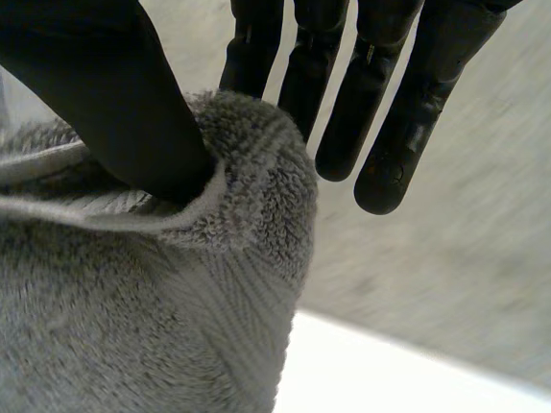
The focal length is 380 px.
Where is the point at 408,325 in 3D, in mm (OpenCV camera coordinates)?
(206, 184, 592)

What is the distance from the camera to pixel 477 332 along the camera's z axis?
0.559 meters

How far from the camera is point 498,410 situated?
44.7cm

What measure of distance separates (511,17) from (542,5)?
0.119 feet

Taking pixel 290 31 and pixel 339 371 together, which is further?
pixel 290 31

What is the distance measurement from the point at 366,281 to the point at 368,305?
0.128 ft

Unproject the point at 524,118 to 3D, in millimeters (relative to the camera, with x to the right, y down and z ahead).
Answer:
(338, -119, 518)

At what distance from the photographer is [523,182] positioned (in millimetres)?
524

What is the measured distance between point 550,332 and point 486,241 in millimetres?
146

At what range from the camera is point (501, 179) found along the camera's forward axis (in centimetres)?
53.3

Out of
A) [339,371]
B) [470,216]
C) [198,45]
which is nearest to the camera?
[339,371]

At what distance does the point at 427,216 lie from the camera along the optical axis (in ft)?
1.870

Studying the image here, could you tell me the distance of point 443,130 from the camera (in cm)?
55.4

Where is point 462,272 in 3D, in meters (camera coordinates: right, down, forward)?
(0.273, 0.096, 0.560)

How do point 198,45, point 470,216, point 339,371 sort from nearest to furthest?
point 339,371 < point 470,216 < point 198,45

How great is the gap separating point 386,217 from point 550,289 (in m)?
0.235

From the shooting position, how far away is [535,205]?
1.710ft

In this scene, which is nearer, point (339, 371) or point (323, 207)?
point (339, 371)

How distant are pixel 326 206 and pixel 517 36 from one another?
351 mm

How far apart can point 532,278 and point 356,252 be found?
240 mm

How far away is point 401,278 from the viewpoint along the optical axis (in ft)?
1.937

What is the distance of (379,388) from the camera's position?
43.8cm
